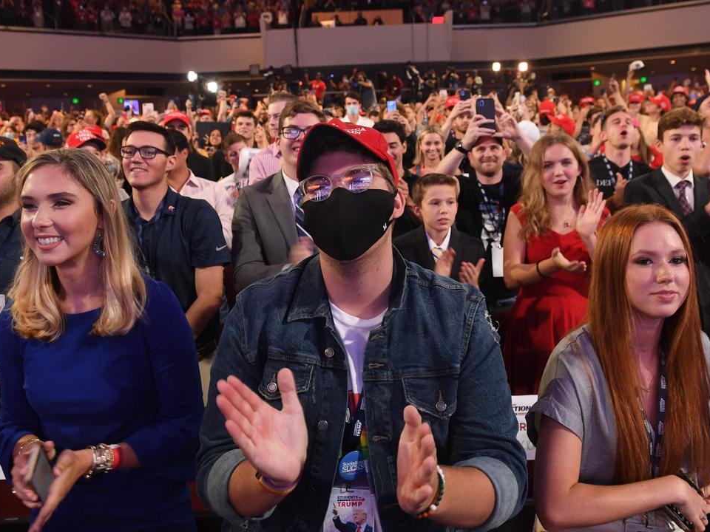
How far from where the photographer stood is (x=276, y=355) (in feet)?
5.02

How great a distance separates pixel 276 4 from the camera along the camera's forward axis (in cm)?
2616

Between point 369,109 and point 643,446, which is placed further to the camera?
point 369,109

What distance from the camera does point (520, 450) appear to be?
1.53 metres

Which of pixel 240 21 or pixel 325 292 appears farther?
pixel 240 21

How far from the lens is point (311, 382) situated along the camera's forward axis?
1.52 m

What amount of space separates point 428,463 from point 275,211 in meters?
2.29

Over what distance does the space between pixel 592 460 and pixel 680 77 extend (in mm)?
28199

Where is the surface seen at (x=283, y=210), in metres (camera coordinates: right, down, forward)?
(-0.36, -0.28, 3.37)

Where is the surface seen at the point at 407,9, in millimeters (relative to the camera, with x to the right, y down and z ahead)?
(1930, -9421, 24513)

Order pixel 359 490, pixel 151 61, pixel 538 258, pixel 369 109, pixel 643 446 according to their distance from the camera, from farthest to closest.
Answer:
pixel 151 61 → pixel 369 109 → pixel 538 258 → pixel 643 446 → pixel 359 490

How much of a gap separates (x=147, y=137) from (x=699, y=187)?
10.2 ft

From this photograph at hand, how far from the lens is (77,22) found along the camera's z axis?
78.8 ft

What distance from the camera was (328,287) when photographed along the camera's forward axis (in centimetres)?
160

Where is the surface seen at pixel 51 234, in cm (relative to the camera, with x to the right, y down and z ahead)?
(-88, -9, 190)

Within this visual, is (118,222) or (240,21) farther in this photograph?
(240,21)

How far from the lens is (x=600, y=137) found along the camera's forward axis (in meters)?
5.61

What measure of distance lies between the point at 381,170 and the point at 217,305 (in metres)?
1.90

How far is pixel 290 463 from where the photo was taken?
1281mm

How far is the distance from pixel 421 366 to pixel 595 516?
699 millimetres

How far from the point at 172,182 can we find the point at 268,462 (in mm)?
3833

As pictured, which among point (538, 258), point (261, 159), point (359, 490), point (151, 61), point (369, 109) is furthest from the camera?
point (151, 61)

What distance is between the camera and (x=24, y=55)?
22.7m
